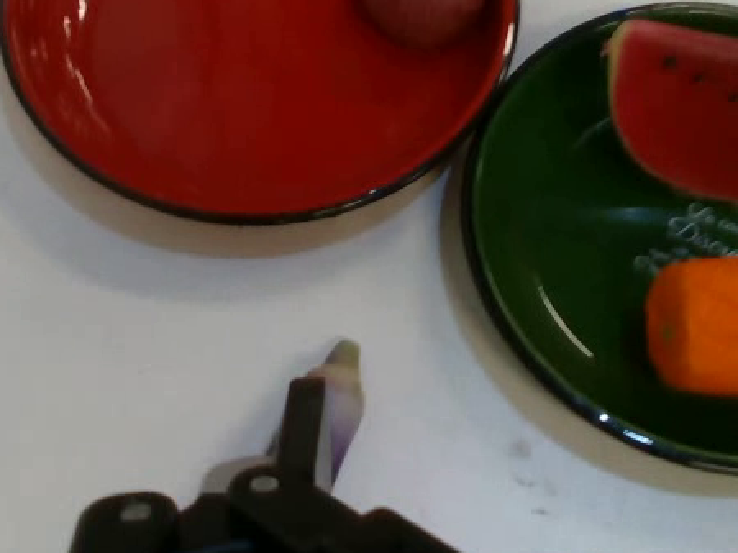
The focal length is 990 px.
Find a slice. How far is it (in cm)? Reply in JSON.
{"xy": [730, 118], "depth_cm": 42.9}
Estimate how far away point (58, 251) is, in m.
0.45
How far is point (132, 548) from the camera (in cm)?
11.2
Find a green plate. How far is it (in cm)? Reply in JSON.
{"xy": [569, 232], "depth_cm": 45.9}
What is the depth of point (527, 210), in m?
0.46
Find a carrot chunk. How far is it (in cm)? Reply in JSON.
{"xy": [727, 319], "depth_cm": 38.7}
